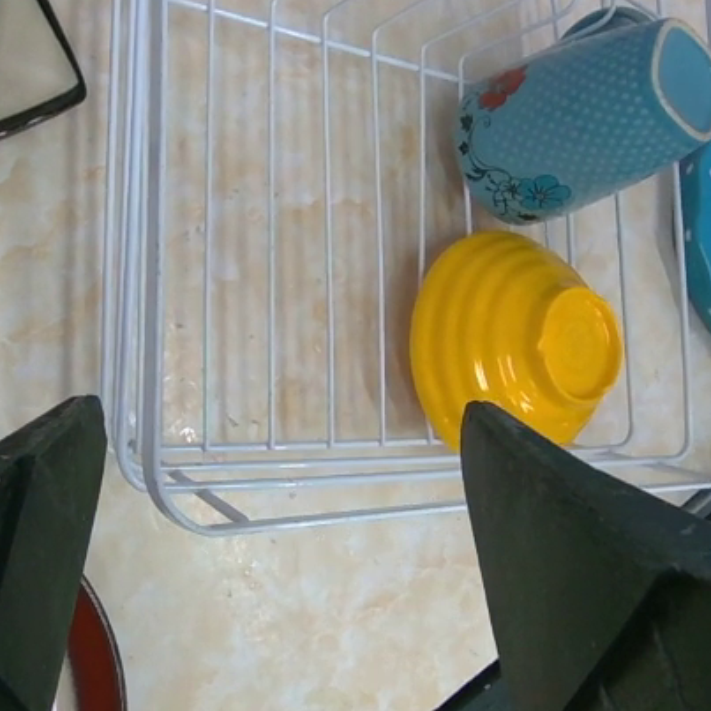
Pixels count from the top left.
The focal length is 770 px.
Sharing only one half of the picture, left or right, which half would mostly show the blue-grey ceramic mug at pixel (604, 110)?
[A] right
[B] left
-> A
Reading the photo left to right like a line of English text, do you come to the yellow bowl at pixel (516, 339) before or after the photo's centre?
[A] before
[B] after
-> B
